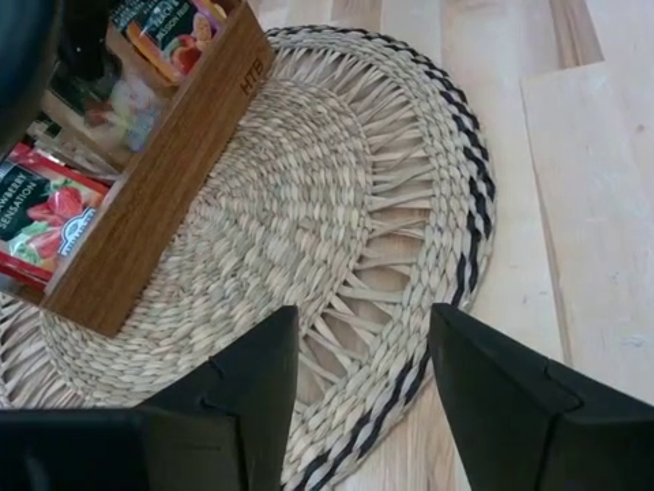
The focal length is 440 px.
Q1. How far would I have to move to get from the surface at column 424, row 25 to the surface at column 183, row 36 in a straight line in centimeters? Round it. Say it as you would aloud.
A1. seventeen centimetres

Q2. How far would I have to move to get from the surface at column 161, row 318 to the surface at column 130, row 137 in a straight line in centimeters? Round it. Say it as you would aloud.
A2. eleven centimetres

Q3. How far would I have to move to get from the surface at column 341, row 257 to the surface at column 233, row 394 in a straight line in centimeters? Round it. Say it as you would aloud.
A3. seventeen centimetres

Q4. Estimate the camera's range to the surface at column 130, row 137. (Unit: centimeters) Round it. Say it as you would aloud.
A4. twenty-seven centimetres

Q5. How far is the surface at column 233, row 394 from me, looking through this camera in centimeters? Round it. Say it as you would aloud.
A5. six centimetres

